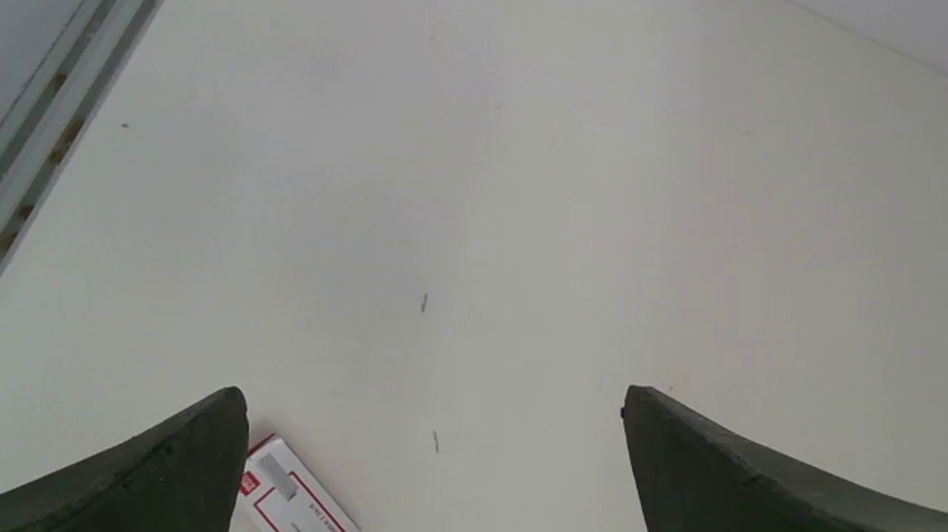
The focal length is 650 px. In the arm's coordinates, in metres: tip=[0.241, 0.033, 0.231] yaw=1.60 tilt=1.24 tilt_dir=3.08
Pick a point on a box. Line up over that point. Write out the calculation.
Box: at (301, 519)
Going straight down, the gripper lands at: (340, 492)
Gap right in the picture ≈ -0.019 m
Gap up in the picture ≈ -0.014 m
Picture right, in the arm's axes = (cos(yaw), sin(yaw)) = (cos(1.60), sin(1.60)) = (-0.029, 1.000)
Picture up, in the arm's axes = (-sin(yaw), cos(yaw)) = (-1.000, -0.029)
Move = gap right × picture right + gap up × picture up = -0.019 × (-0.029, 1.000) + (-0.014) × (-1.000, -0.029) = (0.015, -0.019) m
New position = tip + move = (0.241, 0.033) + (0.015, -0.019) = (0.256, 0.014) m
Length of the move = √(0.015² + (-0.019)²) = 0.024 m
Lined up before moving (within 0.02 m)? 0.024 ≥ 0.02, so no
